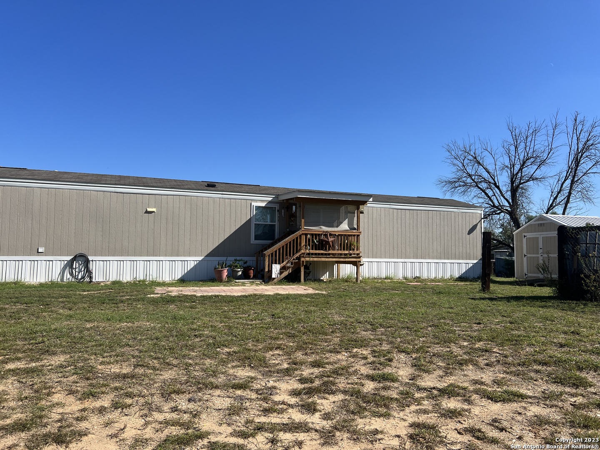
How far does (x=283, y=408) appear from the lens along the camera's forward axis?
2.62 metres

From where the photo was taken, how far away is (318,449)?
2096 millimetres

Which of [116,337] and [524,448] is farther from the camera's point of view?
[116,337]

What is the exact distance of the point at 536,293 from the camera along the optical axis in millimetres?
9469

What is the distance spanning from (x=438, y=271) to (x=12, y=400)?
14437mm

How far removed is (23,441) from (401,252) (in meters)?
13.5

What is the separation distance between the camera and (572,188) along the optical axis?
23.5m

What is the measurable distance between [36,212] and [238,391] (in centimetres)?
1029

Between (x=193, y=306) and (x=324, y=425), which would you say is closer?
(x=324, y=425)

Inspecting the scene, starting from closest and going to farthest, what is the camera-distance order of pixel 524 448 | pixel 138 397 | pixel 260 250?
pixel 524 448 → pixel 138 397 → pixel 260 250

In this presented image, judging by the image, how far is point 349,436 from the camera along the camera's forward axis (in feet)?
7.36

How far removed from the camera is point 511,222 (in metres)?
25.1

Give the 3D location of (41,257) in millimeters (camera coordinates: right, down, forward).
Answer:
(-6930, 866, 10641)

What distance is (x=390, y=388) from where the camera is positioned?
2.99 metres

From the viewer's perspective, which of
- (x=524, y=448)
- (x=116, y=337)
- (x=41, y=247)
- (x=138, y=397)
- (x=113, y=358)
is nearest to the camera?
(x=524, y=448)

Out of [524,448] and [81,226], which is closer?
[524,448]

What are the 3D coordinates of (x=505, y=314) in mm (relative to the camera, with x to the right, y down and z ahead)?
(3166, 1383, 6113)

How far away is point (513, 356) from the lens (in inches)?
149

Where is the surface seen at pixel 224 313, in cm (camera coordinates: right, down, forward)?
(-117, 137, 617)

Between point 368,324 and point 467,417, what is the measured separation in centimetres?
288

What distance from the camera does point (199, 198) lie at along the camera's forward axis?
1218cm

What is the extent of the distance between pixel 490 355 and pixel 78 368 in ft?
12.3

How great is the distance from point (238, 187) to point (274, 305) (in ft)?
25.3
